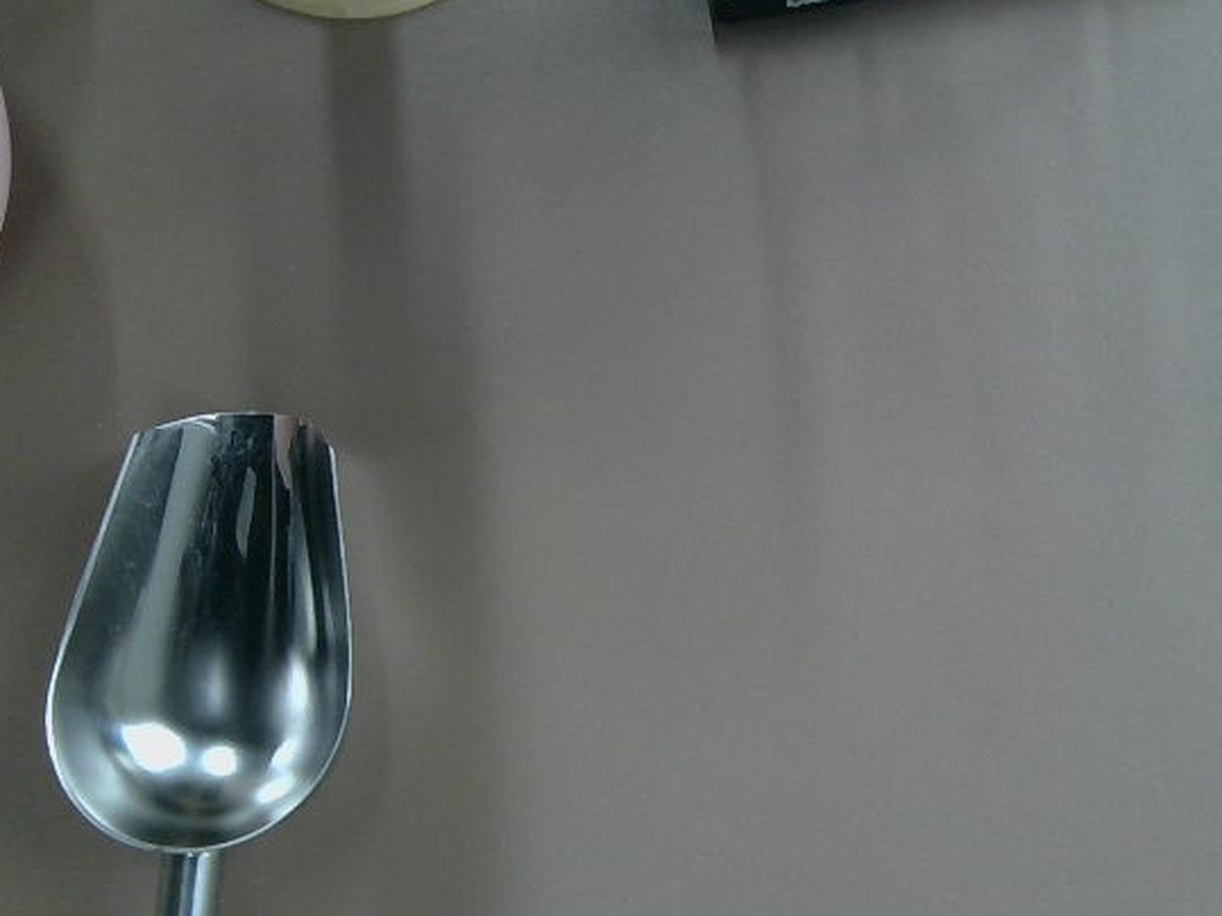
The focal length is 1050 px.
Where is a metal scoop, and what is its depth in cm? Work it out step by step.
Pixel: (205, 635)
Edge pixels: (48, 691), (324, 772)
Size in pixels = √((324 − 48)² + (772 − 691)²) = 288 px
Physical size ≈ 9.1 cm
Distance from the camera = focal length × physical size / size in pixels = 1050 × 9.1 / 288 = 33.2 cm
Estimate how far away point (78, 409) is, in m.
0.374
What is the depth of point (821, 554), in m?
0.374
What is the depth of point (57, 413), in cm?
37.4
